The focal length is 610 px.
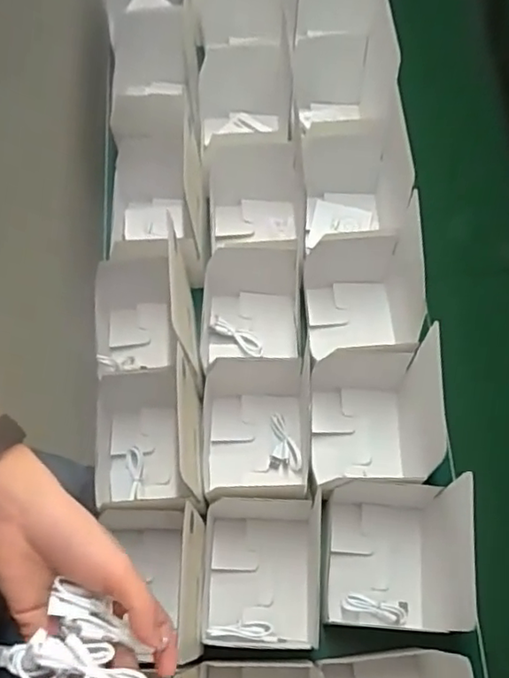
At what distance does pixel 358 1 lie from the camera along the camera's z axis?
0.99m

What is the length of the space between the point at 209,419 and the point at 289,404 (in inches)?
4.06

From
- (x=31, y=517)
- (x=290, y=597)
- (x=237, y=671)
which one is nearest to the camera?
(x=31, y=517)

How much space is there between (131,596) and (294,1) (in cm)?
81.5

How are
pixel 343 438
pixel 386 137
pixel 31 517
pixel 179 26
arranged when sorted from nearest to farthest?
1. pixel 31 517
2. pixel 343 438
3. pixel 386 137
4. pixel 179 26

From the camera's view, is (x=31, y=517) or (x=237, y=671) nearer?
(x=31, y=517)

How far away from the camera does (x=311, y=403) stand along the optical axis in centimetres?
76.7

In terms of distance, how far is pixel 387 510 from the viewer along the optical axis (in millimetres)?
706

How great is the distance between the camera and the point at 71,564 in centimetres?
39.4

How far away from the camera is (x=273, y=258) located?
0.82 meters

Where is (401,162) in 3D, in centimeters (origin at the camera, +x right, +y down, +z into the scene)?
(19.9, -23.3, 86.7)

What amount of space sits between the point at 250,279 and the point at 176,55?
0.37 m

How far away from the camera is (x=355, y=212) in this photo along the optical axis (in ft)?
2.93

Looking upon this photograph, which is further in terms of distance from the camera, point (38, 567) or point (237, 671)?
point (237, 671)

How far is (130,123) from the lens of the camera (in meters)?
0.90

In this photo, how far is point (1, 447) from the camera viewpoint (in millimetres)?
409

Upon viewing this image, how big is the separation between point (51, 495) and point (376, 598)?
16.76 inches

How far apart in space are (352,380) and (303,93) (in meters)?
0.48

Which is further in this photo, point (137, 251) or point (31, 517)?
point (137, 251)

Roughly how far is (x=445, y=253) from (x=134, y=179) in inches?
18.72

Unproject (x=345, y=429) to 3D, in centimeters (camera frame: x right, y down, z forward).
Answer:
(11.3, 11.4, 74.9)

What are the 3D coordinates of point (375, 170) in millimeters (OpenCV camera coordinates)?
(167, -226, 881)

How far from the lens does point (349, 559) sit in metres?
0.69
